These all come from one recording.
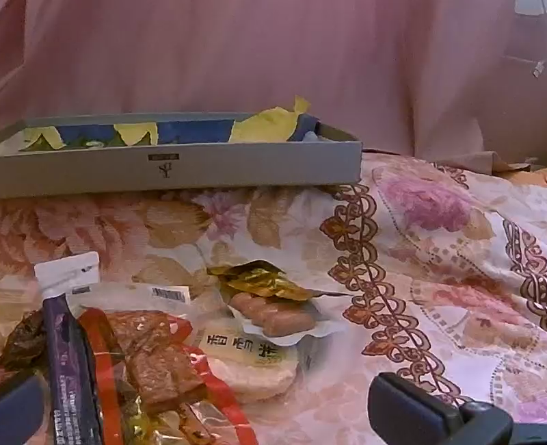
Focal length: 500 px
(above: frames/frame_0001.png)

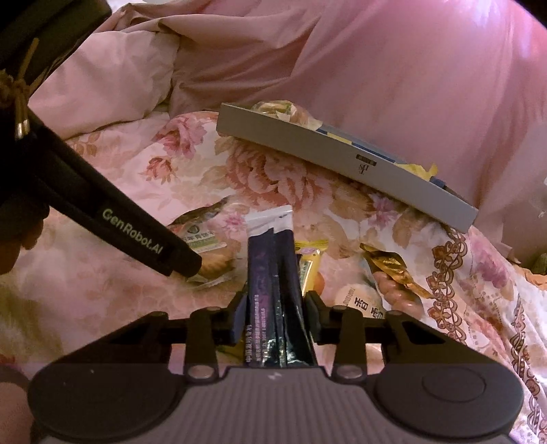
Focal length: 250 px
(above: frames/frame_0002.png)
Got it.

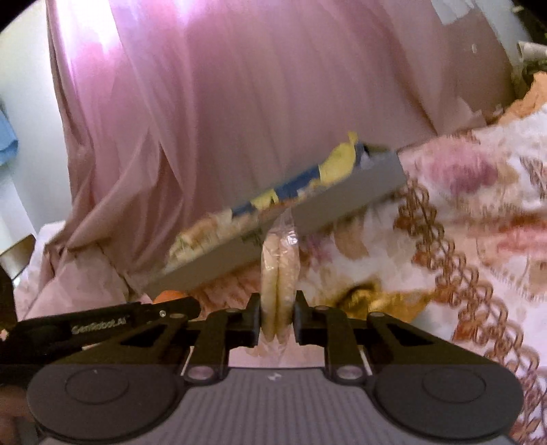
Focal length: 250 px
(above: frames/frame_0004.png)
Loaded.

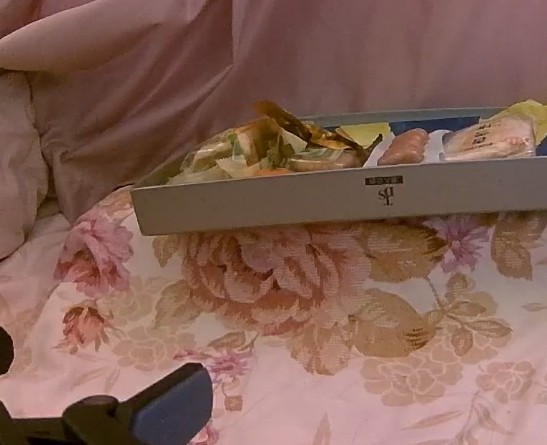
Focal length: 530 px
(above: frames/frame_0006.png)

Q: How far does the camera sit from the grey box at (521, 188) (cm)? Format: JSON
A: {"answer_cm": 31.1}
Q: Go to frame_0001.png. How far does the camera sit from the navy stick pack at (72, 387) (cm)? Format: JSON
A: {"answer_cm": 24.9}
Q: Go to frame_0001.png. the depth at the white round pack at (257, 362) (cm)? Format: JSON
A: {"answer_cm": 30.2}
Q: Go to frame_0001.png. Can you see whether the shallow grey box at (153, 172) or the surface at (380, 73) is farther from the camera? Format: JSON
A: {"answer": "surface at (380, 73)"}
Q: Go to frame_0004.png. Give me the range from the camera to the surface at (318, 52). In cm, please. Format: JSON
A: {"answer_cm": 42.6}
